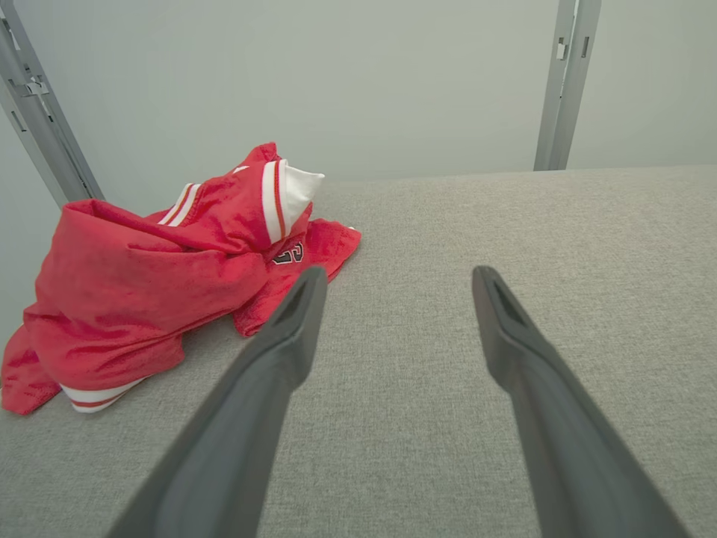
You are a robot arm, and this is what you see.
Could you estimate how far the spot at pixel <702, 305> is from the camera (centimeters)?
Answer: around 23.7 centimeters
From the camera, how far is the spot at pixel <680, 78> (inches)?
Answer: around 24.8 inches
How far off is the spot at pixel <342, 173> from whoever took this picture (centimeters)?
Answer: around 79.6 centimeters
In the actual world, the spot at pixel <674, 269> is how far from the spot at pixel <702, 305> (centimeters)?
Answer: around 4.1 centimeters
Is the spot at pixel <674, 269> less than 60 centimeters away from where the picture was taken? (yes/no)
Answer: yes
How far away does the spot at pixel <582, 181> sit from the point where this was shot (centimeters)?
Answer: around 42.1 centimeters
